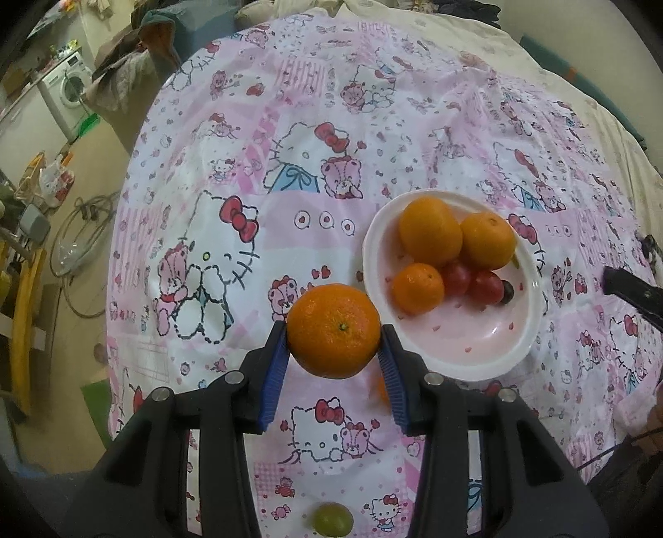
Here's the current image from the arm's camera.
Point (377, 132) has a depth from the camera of 11.2 inches.
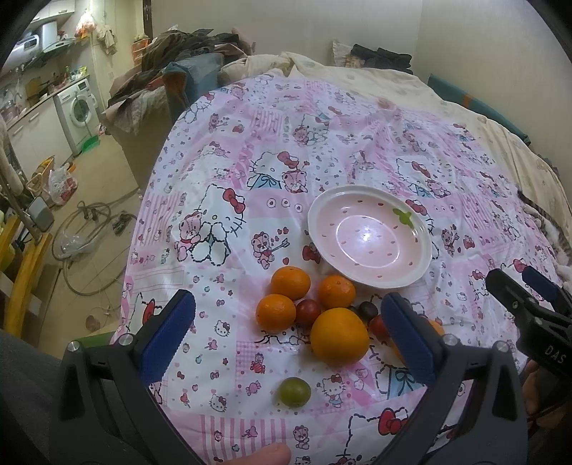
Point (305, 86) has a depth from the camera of 26.3 inches.
